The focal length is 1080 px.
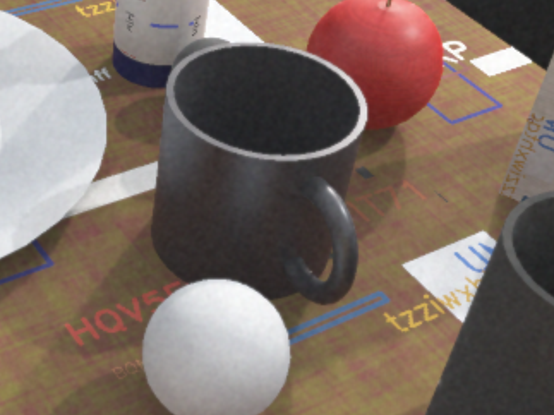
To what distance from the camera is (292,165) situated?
43.0cm

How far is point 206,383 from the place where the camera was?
0.385 metres

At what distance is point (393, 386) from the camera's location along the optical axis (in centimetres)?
45.3

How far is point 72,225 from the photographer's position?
496 mm

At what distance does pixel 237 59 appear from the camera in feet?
1.607

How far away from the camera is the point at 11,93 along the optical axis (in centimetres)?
55.4

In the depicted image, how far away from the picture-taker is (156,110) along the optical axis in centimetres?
57.5

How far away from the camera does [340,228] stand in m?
0.424
